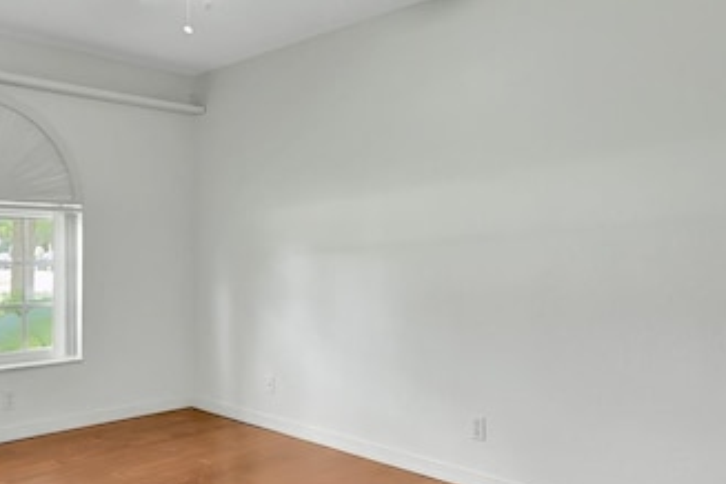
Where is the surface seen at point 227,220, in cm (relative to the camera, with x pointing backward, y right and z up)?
(-475, -100, 15)

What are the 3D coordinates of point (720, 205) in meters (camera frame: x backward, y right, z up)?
(-2.81, 1.38, 0.14)

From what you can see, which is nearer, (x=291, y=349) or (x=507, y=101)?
(x=507, y=101)

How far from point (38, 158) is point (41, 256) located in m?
0.66

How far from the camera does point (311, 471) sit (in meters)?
3.59

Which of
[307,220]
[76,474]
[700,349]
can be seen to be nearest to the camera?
[700,349]

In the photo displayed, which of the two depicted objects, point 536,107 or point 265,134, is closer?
point 536,107

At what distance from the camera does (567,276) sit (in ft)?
10.5

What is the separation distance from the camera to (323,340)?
163 inches

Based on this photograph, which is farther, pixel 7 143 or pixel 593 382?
pixel 7 143

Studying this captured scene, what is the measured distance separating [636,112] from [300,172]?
2.02 m

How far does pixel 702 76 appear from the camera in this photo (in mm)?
2857

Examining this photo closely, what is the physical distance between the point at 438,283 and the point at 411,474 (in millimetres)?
1046

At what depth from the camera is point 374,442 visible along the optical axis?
386cm

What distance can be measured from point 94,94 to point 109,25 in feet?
1.94

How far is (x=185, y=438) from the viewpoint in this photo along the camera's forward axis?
4.12 m

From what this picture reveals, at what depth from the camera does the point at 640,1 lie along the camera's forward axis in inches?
118

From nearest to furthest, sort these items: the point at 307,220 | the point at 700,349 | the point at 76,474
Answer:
the point at 700,349
the point at 76,474
the point at 307,220

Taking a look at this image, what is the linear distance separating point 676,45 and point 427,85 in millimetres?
1201

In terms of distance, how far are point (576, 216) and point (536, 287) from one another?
0.38 m

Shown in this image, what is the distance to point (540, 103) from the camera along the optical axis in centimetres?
329

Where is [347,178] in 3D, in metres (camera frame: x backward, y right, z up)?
(-4.04, -0.11, 0.38)

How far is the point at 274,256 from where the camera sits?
4445 mm
